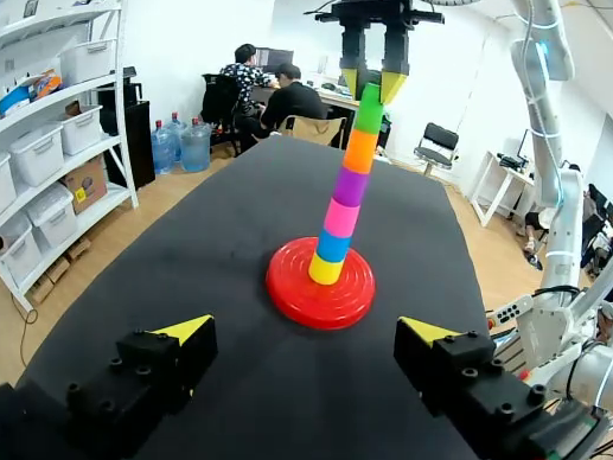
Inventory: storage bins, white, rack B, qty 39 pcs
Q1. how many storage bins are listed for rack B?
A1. 39 pcs

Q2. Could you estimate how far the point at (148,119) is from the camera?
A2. 1465 mm

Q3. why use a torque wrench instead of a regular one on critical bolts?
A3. It lets you tighten the bolt to a set torque so it's neither loose nor overtightened.

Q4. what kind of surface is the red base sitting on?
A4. It's on a dark, flat tabletop.

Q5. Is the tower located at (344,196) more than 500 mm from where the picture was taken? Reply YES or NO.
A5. NO

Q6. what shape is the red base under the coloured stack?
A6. It's a round disc.

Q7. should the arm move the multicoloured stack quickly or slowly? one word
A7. Slowly

